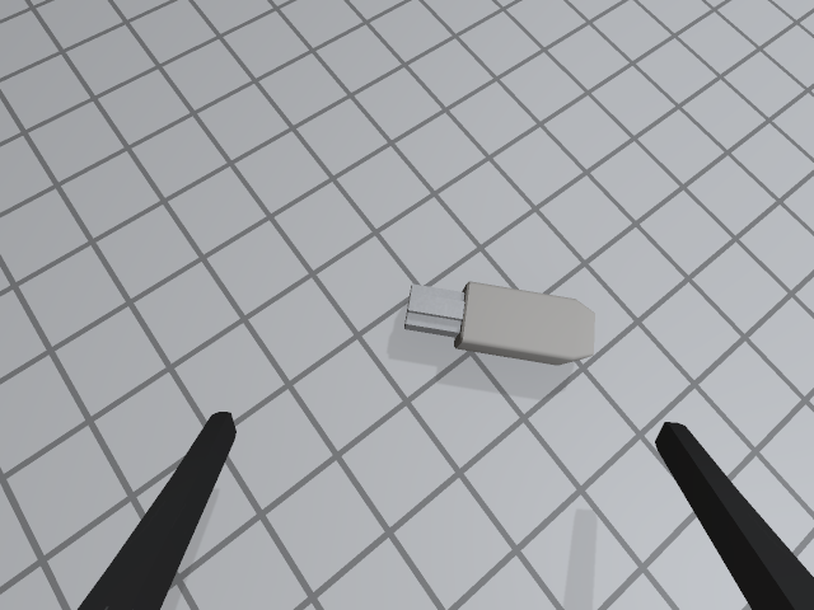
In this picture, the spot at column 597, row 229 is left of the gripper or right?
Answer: right
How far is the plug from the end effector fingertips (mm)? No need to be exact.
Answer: 33 mm
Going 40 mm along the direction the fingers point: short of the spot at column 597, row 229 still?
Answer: yes
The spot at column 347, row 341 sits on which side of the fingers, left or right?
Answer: left
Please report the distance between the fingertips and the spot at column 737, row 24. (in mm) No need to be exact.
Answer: 193 mm
